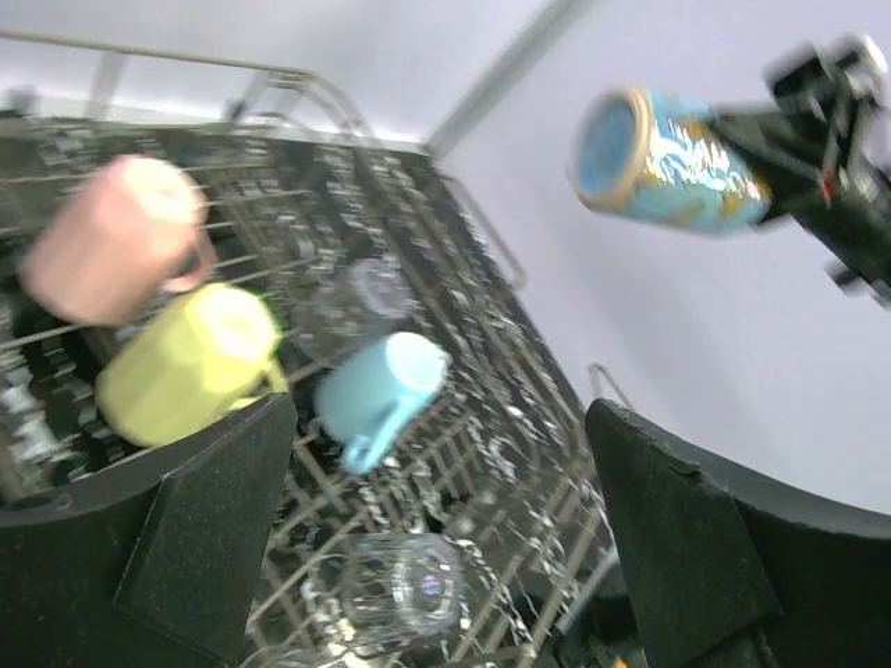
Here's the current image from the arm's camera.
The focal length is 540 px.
Query: If a cursor moved straight across the picture from left to right, would it pass the pink mug before the blue cup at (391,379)?
Result: yes
Query: Cutting away the image from the top down, is the handle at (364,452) gone before the pink mug?
Result: no
Query: Would the pink mug have to shift right in the image to move horizontally toward the handle?
Result: yes
Query: After a quarter turn clockwise of the image, which of the pink mug or the blue cup lies closer to the right edge?
Result: the pink mug
